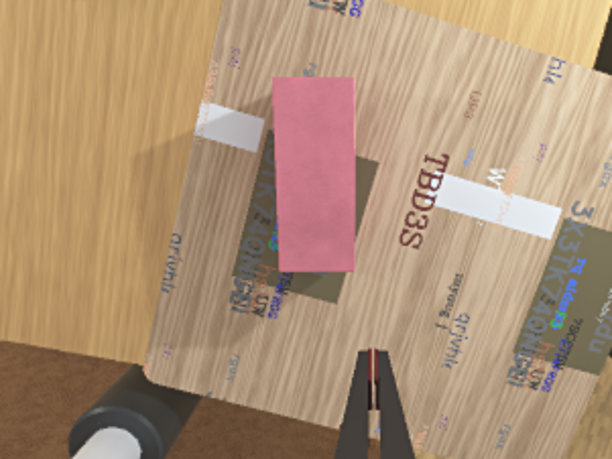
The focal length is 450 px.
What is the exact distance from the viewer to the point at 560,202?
1.252 feet

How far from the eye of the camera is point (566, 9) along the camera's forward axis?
35.1 centimetres

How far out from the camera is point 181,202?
0.42 m

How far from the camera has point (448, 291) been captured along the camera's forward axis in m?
0.41

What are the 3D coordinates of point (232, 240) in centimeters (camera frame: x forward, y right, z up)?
(42.5, -6.3, -1.0)

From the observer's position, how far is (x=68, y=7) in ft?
1.32

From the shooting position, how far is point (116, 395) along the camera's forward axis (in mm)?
473

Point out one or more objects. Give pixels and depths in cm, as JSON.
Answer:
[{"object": "block", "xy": [316, 173], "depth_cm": 33.9}]

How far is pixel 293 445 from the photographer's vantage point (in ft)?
2.65

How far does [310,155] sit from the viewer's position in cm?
33.7
